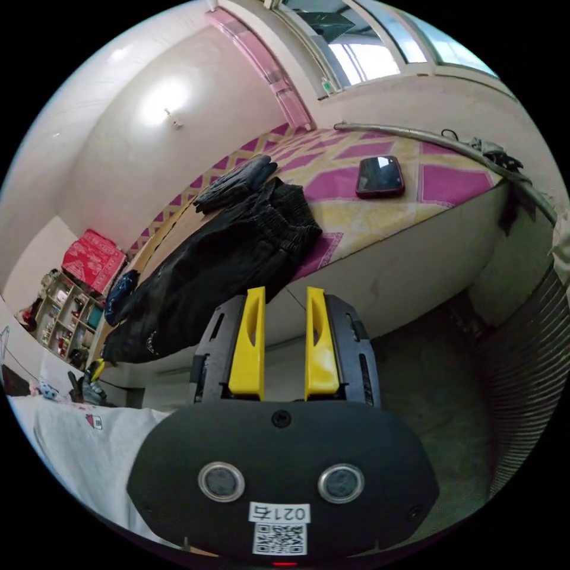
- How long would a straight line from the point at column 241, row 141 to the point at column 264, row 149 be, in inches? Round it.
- Around 12 inches, point to point.
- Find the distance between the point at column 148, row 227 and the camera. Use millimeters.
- Around 2008 millimeters.
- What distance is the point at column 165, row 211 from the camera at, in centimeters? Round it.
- Looks like 190 centimeters.
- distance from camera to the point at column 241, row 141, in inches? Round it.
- That's 57 inches.
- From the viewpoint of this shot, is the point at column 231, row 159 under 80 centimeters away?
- no
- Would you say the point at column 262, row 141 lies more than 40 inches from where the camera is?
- yes
